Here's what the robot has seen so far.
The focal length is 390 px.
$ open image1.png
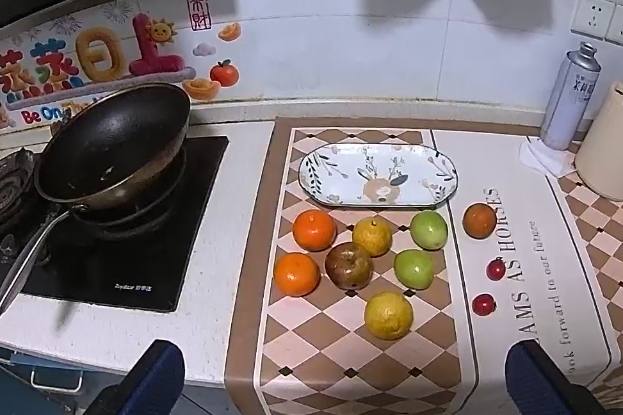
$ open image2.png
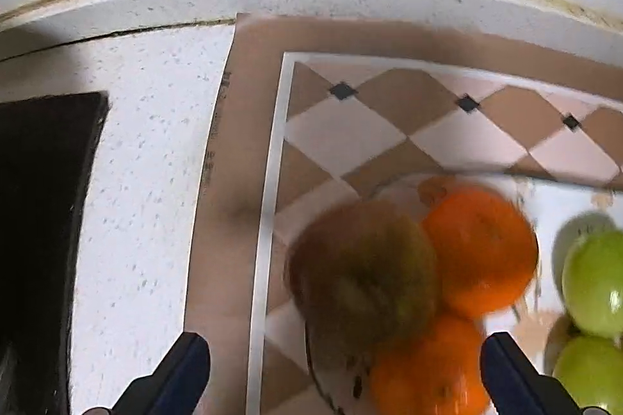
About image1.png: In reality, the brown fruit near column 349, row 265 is 6 centimetres wide.
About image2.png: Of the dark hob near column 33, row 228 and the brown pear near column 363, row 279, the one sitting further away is the dark hob.
